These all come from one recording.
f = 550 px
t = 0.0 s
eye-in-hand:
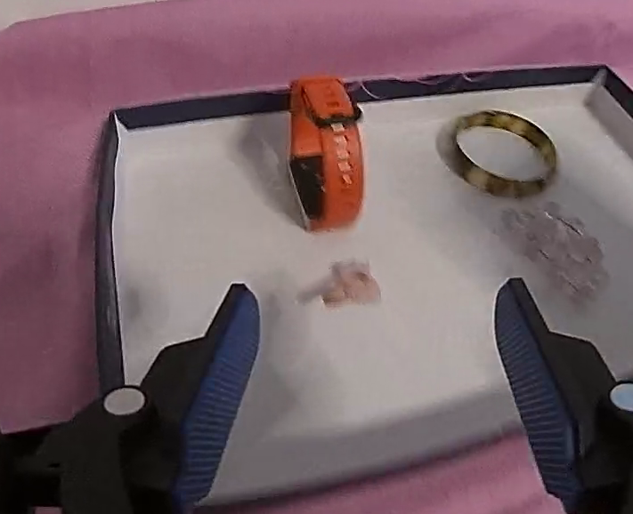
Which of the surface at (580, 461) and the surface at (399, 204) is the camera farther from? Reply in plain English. I'd go with the surface at (399, 204).
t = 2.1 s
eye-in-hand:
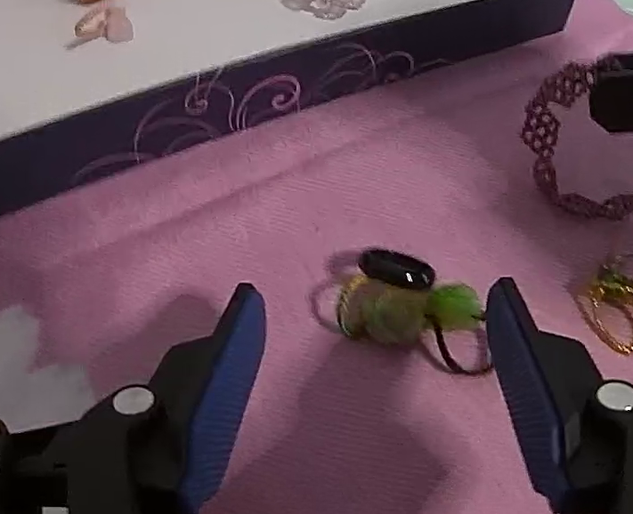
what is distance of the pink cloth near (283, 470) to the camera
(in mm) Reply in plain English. Close to 128 millimeters.
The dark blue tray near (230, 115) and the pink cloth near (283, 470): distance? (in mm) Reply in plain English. Looks like 115 millimeters.
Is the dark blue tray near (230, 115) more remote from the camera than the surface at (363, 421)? yes
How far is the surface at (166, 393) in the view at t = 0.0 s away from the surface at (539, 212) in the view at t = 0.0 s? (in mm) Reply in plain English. My estimate is 222 millimeters.
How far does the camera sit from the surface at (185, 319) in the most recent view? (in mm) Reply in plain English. The camera is 150 millimeters from the surface at (185, 319) in the most recent view.
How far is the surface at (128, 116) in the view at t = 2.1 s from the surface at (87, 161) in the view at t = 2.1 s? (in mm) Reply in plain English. Best guess: 22 millimeters.
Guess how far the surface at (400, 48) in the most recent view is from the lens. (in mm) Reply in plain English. Somewhere near 190 millimeters.
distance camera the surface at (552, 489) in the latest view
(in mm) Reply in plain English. About 70 millimeters.
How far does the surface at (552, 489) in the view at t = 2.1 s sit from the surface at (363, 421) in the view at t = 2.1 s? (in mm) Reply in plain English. Somewhere around 69 millimeters.
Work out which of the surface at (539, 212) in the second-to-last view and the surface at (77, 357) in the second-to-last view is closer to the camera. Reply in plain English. The surface at (77, 357) in the second-to-last view is nearer.
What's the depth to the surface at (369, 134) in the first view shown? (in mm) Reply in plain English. I'd say 284 millimeters.
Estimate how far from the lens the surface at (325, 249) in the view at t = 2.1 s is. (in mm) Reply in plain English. 164 millimeters from the camera.
